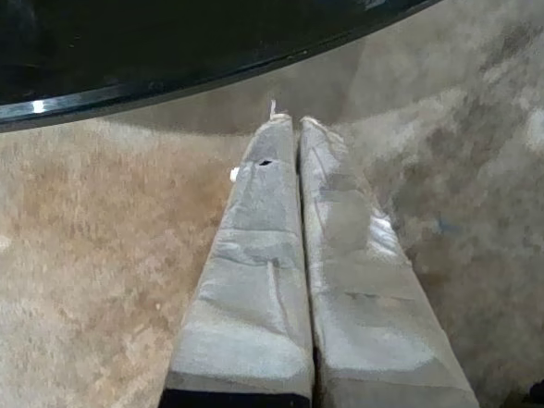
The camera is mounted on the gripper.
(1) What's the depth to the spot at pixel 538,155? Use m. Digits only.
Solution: 0.671
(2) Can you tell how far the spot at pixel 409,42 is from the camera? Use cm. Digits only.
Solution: 67.0
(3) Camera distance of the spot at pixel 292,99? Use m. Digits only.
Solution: 0.651
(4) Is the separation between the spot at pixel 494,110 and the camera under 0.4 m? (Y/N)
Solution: N
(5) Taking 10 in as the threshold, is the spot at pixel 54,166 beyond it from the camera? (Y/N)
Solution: Y
